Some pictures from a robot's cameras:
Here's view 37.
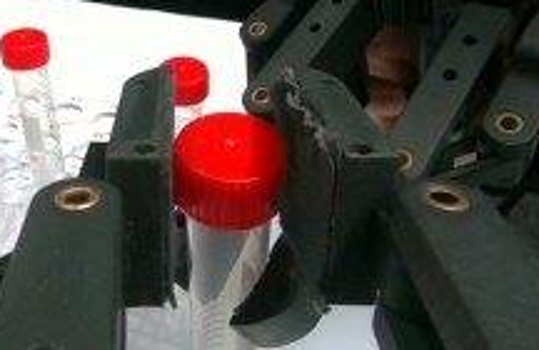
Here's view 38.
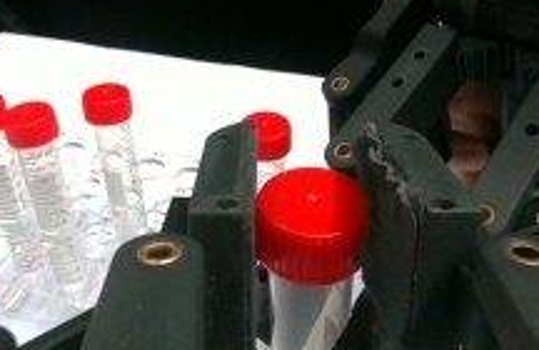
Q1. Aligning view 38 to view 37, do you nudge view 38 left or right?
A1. left

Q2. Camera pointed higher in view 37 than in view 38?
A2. no

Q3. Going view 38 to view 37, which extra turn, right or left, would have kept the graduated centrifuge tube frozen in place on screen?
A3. left

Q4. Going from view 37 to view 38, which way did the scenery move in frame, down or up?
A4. down

